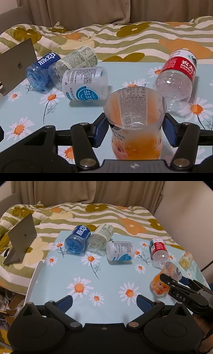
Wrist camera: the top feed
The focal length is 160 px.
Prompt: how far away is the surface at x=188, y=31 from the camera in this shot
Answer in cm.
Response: 96.1 cm

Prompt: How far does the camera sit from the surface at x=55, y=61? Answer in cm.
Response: 36.2 cm

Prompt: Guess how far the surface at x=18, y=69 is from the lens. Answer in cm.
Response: 72.6 cm

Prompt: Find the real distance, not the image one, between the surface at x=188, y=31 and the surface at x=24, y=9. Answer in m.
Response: 1.665 m

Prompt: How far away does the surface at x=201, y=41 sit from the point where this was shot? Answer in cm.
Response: 79.8 cm

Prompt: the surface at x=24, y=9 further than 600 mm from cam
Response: Yes

